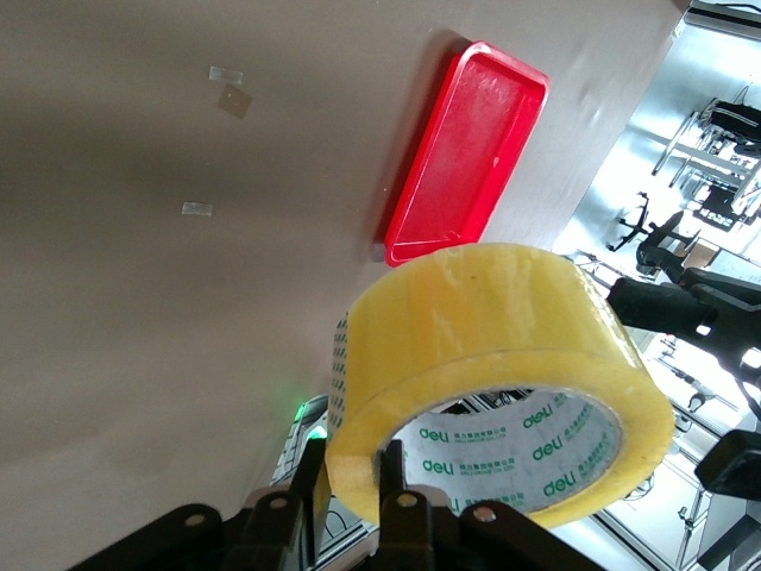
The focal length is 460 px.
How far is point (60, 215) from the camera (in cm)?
38.6
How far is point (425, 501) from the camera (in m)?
0.117
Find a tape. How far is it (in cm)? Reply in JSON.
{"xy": [479, 318], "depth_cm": 12.2}
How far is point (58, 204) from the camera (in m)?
0.380
